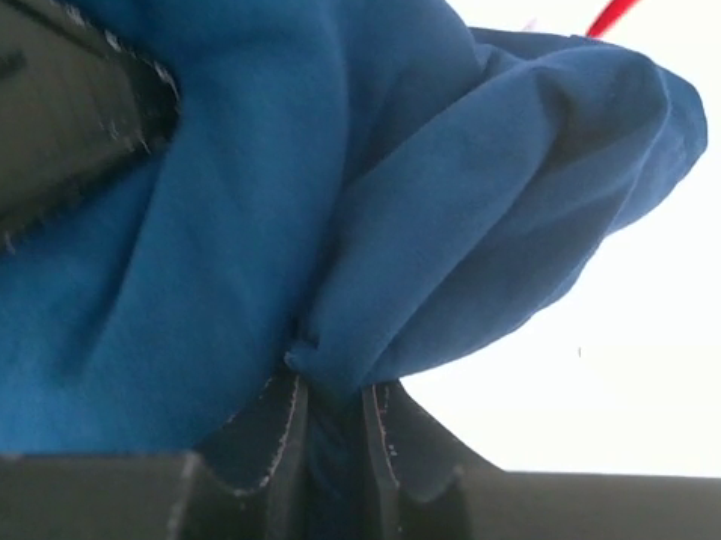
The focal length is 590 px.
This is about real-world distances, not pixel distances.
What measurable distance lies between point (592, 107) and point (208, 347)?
9.4 cm

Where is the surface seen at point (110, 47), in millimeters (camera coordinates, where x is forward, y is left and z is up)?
(98, 44, 39)

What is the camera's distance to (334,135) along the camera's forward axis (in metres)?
0.121

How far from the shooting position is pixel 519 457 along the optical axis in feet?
0.771

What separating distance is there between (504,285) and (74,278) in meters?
0.094

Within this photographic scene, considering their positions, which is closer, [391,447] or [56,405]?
[391,447]

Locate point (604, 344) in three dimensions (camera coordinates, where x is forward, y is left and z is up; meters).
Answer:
(0.231, -0.098, -0.030)

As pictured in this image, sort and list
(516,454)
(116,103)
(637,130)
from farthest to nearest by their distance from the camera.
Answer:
(516,454) → (637,130) → (116,103)

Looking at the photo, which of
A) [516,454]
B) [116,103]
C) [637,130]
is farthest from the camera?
[516,454]

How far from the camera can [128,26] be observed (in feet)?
0.340

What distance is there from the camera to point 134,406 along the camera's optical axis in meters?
0.120

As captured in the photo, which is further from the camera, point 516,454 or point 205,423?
point 516,454

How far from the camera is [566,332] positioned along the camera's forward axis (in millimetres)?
237

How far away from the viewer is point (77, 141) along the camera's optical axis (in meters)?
0.091

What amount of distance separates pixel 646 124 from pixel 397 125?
2.09 inches

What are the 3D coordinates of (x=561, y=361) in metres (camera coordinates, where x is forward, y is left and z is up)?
(0.235, -0.083, -0.037)

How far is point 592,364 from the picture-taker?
231 millimetres

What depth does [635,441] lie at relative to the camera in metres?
0.220

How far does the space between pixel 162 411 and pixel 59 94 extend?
0.066 meters

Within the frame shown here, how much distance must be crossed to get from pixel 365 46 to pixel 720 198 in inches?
6.84

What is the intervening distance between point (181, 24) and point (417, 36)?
52mm

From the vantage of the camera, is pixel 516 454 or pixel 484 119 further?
pixel 516 454

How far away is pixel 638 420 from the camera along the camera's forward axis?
22.0 cm
